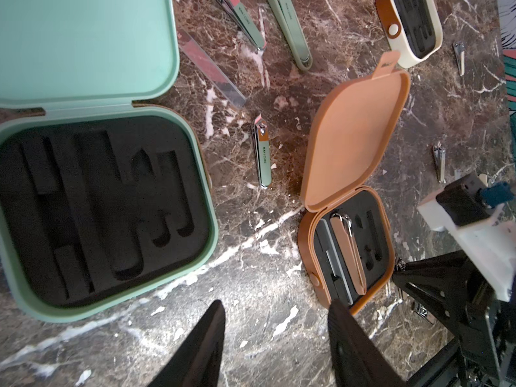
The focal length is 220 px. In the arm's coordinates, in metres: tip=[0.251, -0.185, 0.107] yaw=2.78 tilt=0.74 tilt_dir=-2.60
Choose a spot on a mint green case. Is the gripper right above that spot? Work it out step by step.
Mint green case: pixel (77, 58)
Going straight down, the gripper lands at: (218, 264)
Offset right in the picture: about -0.087 m
Offset up in the picture: about 0.118 m
Picture right, in the arm's axes = (cos(yaw), sin(yaw)) = (cos(2.78), sin(2.78)) = (-0.935, 0.354)
Picture up, in the arm's axes = (-sin(yaw), cos(yaw)) = (-0.354, -0.935)
Move = offset right * picture right + offset up * picture up = -0.087 * (-0.935, 0.354) + 0.118 * (-0.354, -0.935) = (0.040, -0.141) m
Goal = tip + move = (0.251, -0.185) + (0.040, -0.141) = (0.291, -0.326) m
Distance to move = sqrt(0.040^2 + (-0.141)^2) = 0.147 m
Lined up (within 0.02 m)? 0.147 >= 0.02, so no
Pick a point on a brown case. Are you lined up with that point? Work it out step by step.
Brown case: pixel (358, 113)
Going straight down, the gripper lands at: (218, 264)
Offset right in the picture: about 0.084 m
Offset up in the picture: about 0.109 m
Picture right, in the arm's axes = (cos(yaw), sin(yaw)) = (cos(2.78), sin(2.78)) = (-0.935, 0.354)
Picture up, in the arm's axes = (-sin(yaw), cos(yaw)) = (-0.354, -0.935)
Move = offset right * picture right + offset up * picture up = 0.084 * (-0.935, 0.354) + 0.109 * (-0.354, -0.935) = (-0.117, -0.072) m
Goal = tip + move = (0.251, -0.185) + (-0.117, -0.072) = (0.134, -0.257) m
Distance to move = sqrt((-0.117)^2 + (-0.072)^2) = 0.137 m
Lined up (within 0.02 m)? 0.137 >= 0.02, so no
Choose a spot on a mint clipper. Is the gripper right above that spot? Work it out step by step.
Mint clipper: pixel (259, 125)
Going straight down, the gripper lands at: (218, 264)
Offset right in the picture: about 0.029 m
Offset up in the picture: about 0.109 m
Picture right, in the arm's axes = (cos(yaw), sin(yaw)) = (cos(2.78), sin(2.78)) = (-0.935, 0.354)
Picture up, in the arm's axes = (-sin(yaw), cos(yaw)) = (-0.354, -0.935)
Move = offset right * picture right + offset up * picture up = 0.029 * (-0.935, 0.354) + 0.109 * (-0.354, -0.935) = (-0.066, -0.092) m
Goal = tip + move = (0.251, -0.185) + (-0.066, -0.092) = (0.185, -0.277) m
Distance to move = sqrt((-0.066)^2 + (-0.092)^2) = 0.113 m
Lined up (within 0.02 m)? 0.113 >= 0.02, so no
